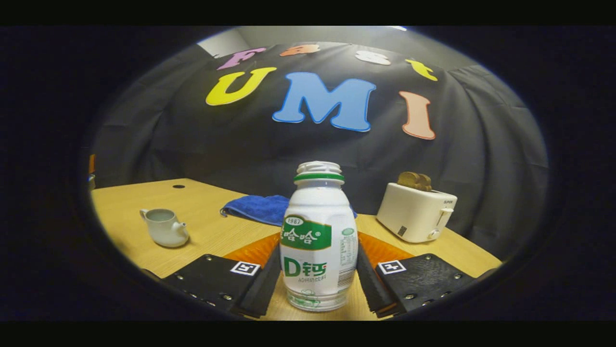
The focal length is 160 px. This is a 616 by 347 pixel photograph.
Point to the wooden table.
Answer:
[211,231]

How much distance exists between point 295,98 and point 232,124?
31.6 centimetres

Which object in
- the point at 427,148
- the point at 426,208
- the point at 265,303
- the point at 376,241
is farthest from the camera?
the point at 427,148

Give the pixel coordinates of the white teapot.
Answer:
(163, 227)

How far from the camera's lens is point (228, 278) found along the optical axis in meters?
0.061

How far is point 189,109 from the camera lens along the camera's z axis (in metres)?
0.583

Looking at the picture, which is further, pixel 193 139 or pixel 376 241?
pixel 193 139

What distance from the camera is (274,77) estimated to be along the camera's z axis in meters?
0.549

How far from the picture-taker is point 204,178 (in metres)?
0.687

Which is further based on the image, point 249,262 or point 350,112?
point 350,112

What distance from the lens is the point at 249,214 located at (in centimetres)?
36.4

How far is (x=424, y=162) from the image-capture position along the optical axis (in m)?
0.513

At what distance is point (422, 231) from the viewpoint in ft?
0.934

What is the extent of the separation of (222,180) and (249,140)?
243 mm

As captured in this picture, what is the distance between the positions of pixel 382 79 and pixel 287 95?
43.4 centimetres

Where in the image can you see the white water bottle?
[318,226]

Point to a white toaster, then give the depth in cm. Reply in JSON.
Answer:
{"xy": [417, 217], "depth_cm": 29.6}

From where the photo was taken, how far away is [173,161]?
60.8cm

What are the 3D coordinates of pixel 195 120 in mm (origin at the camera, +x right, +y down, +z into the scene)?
(-583, -408, 616)

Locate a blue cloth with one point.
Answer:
[255,208]

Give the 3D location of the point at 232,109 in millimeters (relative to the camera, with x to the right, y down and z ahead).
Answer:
(-344, -426, 610)

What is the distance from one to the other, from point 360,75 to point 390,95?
0.159 metres
